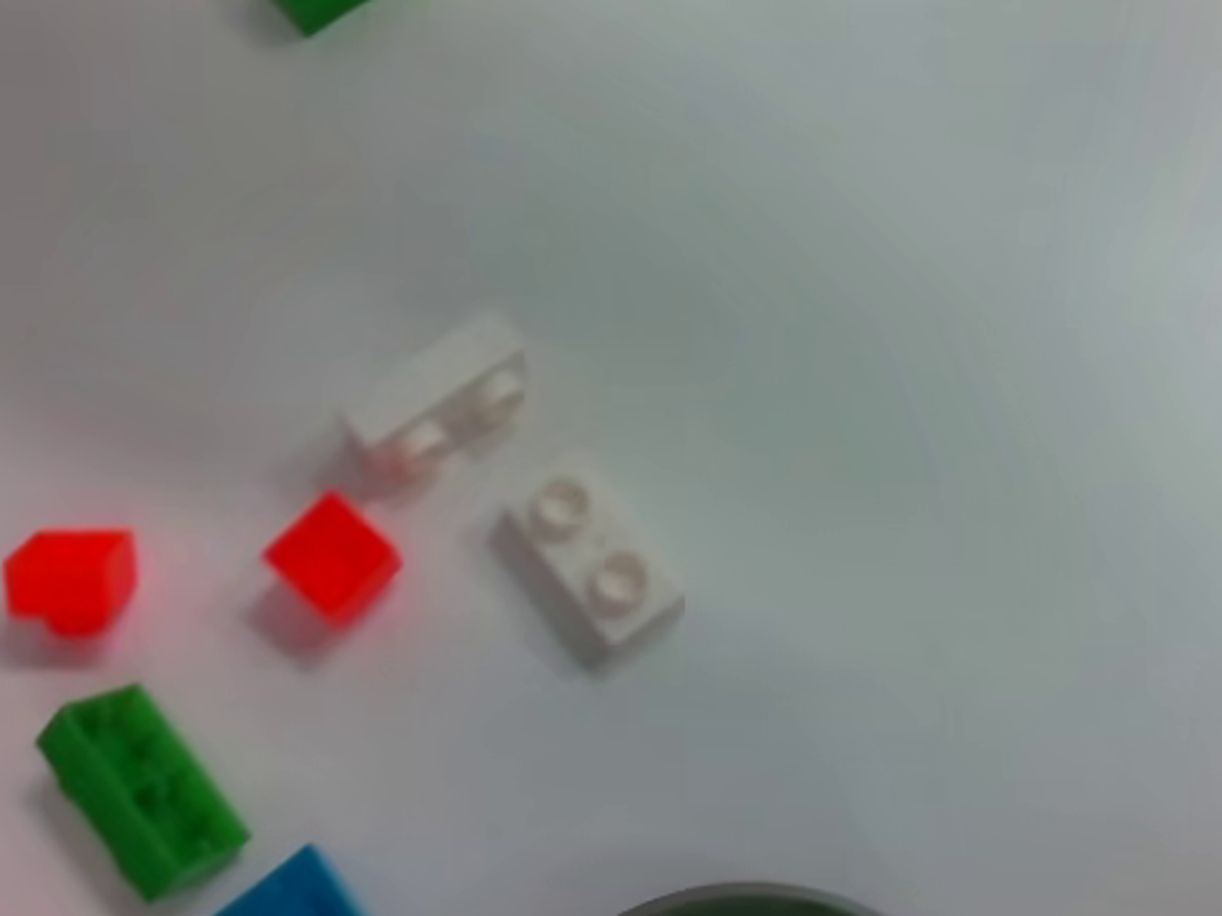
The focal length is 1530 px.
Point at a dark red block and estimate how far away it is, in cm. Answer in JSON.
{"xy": [337, 563], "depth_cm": 24.5}
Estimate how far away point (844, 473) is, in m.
0.263
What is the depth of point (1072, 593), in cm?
25.6
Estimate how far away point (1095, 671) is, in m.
0.252
